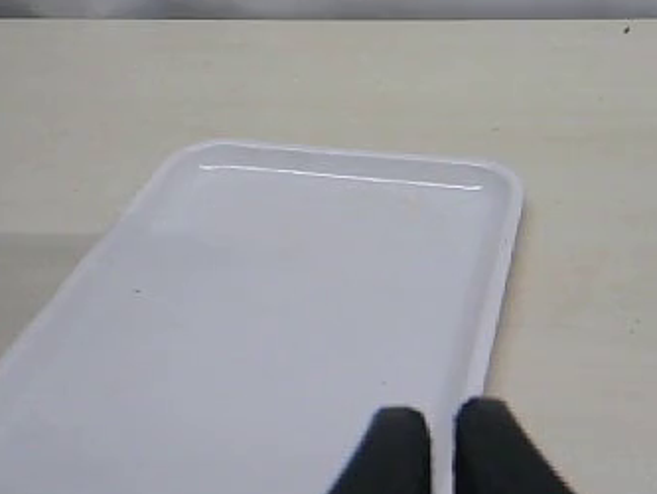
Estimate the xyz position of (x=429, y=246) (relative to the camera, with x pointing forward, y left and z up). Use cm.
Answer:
(47.4, -4.9, 0.0)

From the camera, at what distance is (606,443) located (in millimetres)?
360

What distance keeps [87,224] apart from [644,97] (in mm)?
337

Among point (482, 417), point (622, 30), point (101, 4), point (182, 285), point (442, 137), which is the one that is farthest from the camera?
point (101, 4)

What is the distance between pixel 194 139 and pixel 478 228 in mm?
191

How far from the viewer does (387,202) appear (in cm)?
50.9

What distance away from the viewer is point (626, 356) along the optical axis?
39.9 cm

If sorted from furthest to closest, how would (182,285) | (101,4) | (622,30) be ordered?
(101,4) → (622,30) → (182,285)

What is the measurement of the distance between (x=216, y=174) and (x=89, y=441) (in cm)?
19.9

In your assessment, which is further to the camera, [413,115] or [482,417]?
[413,115]

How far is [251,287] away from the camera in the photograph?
1.498 feet

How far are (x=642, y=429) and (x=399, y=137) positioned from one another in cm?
25.6

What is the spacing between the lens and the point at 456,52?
66.3 centimetres

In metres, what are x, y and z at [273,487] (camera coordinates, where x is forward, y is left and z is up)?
(0.356, 0.020, -0.087)

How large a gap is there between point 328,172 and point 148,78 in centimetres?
18.4

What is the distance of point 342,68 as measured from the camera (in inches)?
25.62

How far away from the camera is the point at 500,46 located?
2.182ft

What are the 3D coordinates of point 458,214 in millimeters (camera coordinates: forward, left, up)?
(495, -67, 17)

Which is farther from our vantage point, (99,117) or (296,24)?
(296,24)

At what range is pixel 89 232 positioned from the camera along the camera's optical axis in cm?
50.5

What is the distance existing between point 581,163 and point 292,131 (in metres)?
0.170

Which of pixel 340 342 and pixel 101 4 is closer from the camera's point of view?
pixel 340 342

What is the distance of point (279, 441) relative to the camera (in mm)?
375
